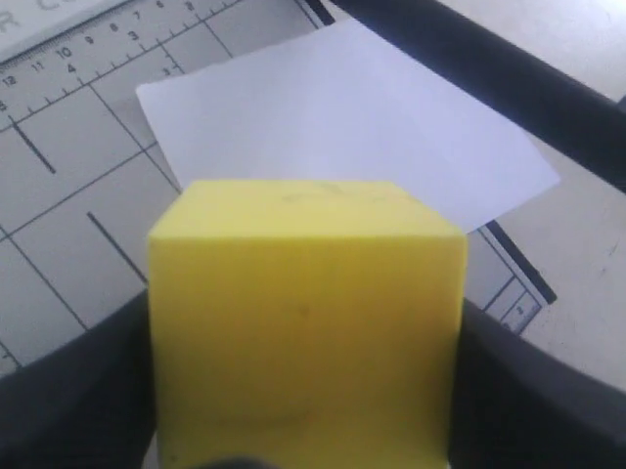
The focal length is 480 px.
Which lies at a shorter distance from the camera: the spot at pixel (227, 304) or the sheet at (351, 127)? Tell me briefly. The spot at pixel (227, 304) is the nearer one.
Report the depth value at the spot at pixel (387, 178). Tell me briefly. 19.8 centimeters from the camera.
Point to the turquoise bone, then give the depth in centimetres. I can't spot any turquoise bone.
